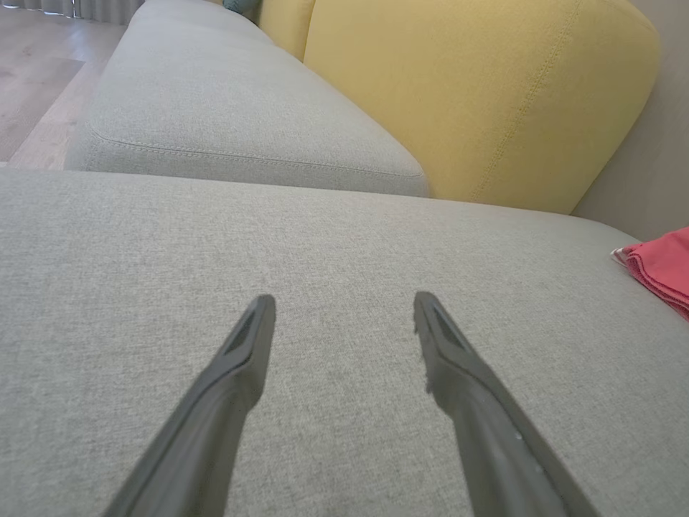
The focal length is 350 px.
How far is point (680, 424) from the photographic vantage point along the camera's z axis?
20.7 cm

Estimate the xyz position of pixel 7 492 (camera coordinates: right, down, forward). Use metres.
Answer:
(-0.107, 0.074, 0.101)

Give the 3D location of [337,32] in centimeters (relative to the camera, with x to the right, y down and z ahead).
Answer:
(-2.1, -70.8, 111.5)

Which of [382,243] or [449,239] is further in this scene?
[449,239]

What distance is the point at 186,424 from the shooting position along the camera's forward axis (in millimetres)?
62

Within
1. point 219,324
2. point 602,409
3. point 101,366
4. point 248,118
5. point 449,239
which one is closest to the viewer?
point 101,366

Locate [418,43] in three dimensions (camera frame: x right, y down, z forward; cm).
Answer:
(15.8, -45.7, 75.5)

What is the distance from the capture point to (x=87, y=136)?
17.10 inches

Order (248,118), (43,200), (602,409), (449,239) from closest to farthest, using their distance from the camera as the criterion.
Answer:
(602,409), (43,200), (449,239), (248,118)

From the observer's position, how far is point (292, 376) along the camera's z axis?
16.1 centimetres

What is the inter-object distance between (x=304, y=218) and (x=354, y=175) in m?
0.29

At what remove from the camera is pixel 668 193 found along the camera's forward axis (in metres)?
0.62

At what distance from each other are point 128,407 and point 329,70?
1.23m

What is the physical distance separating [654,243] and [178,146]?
0.57 metres

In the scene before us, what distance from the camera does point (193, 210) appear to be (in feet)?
0.86

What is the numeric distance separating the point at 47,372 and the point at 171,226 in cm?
12.3

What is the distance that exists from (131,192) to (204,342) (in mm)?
172

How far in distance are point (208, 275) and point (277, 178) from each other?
32.8cm

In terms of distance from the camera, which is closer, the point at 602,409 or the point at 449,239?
the point at 602,409

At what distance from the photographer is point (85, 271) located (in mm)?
182

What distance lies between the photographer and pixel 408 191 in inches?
24.52

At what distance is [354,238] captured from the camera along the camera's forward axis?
11.09 inches
